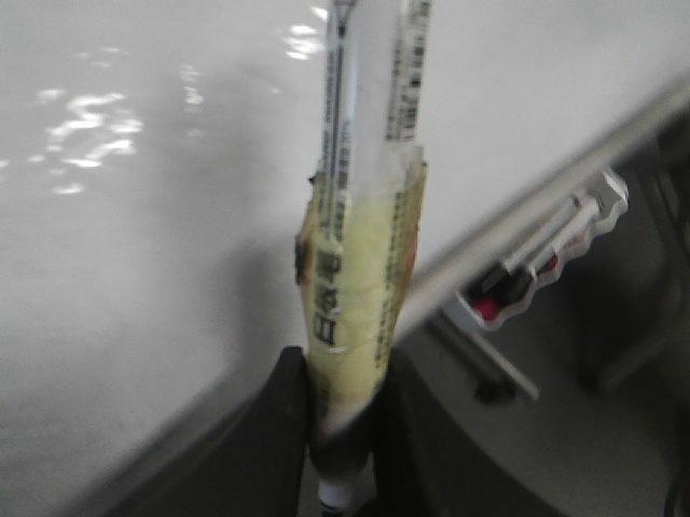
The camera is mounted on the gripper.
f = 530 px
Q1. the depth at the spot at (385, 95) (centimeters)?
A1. 8.5 centimeters

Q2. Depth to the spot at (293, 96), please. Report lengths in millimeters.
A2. 142 millimeters

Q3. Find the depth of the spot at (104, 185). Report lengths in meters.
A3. 0.118 meters

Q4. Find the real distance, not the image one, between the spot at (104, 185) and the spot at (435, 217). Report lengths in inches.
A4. 4.4 inches

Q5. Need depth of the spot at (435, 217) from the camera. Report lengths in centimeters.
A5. 19.1 centimeters

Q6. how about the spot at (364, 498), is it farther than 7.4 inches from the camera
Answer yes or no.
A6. no

